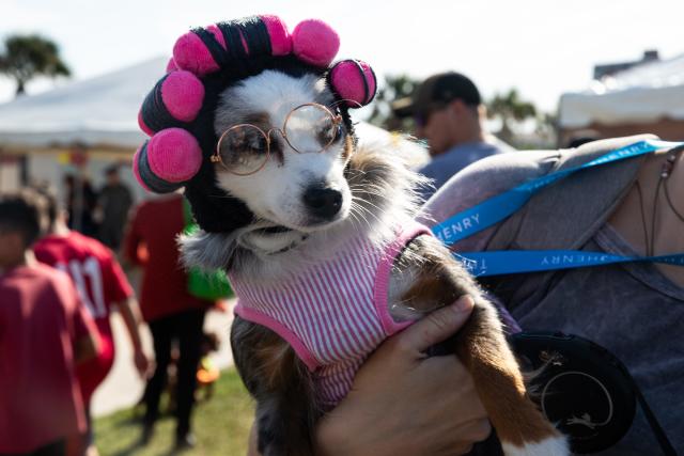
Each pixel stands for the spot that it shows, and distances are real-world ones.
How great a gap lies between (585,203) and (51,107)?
11.1 meters

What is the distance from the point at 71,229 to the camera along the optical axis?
39.3ft

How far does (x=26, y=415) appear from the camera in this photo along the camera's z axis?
3.34 metres

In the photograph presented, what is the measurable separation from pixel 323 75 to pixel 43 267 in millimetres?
2780

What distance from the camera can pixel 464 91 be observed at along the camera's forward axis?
4.44 meters

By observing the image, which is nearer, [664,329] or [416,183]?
[664,329]

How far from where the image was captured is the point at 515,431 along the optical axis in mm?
1453

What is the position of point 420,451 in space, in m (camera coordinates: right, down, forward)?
(0.18, 0.51, 1.51)

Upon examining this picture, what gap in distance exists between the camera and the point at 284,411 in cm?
168

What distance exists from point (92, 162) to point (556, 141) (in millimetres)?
9349

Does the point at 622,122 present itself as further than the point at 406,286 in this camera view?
Yes

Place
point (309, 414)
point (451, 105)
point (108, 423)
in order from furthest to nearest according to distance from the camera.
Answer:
point (108, 423) → point (451, 105) → point (309, 414)

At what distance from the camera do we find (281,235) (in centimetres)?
162

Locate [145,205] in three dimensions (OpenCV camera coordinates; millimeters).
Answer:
(-1569, -180, 5250)

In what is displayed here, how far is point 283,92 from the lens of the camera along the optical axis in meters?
1.51

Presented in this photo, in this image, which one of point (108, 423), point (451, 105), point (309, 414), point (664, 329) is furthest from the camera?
point (108, 423)

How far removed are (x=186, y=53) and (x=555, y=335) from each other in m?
1.03

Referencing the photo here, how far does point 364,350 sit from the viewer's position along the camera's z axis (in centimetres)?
158

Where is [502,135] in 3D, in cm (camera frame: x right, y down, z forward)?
(795, -460, 3244)

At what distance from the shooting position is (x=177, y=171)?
1.42 m

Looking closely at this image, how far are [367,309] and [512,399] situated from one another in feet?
1.26

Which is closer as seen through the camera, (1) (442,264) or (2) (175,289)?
(1) (442,264)

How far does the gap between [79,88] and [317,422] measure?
36.8 feet
